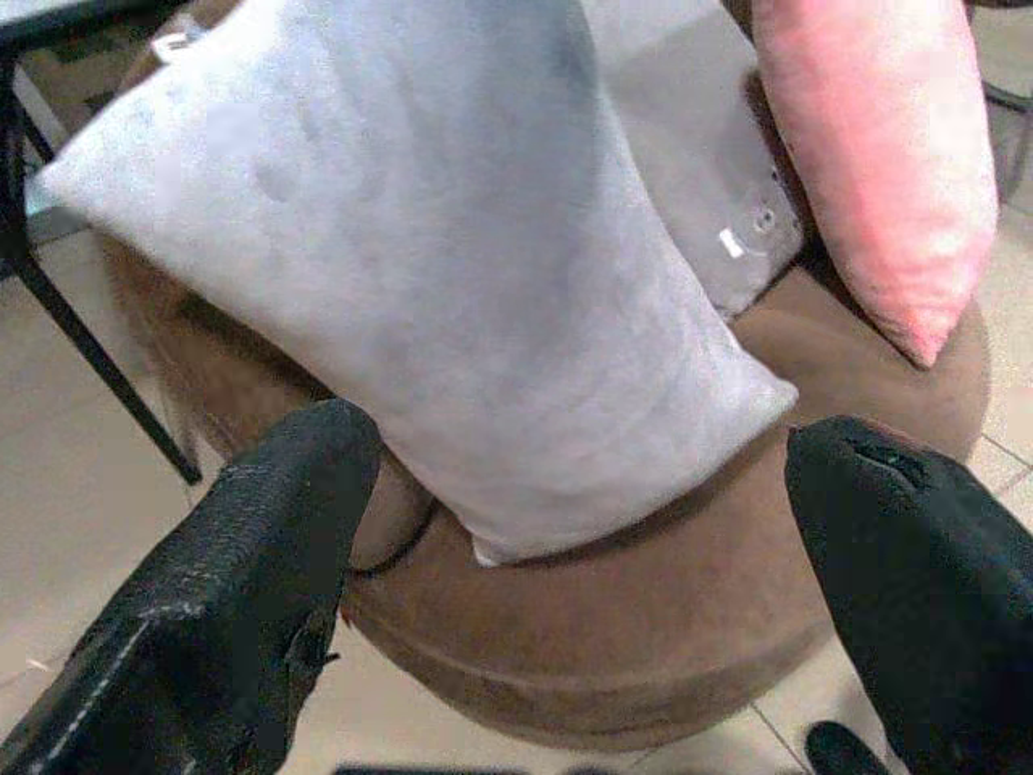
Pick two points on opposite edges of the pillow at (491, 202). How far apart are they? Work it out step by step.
Real span ≈ 21.9 cm
Opposite edges: (333, 388), (596, 80)
Apparent span = √((596 − 333)² + (388 − 80)²) = 405 px
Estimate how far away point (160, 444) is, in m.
1.069
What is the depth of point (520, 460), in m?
0.423
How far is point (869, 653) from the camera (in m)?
0.082
